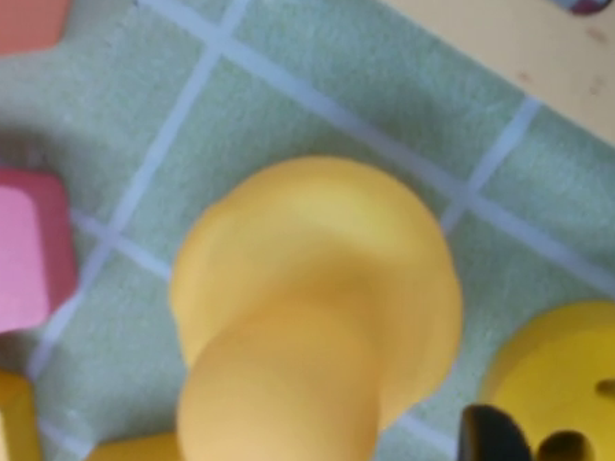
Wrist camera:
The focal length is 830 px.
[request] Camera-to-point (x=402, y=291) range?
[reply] 12.8 cm.
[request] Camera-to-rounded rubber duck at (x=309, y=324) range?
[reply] 12.0 cm.
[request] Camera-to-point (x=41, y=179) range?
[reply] 14.4 cm.
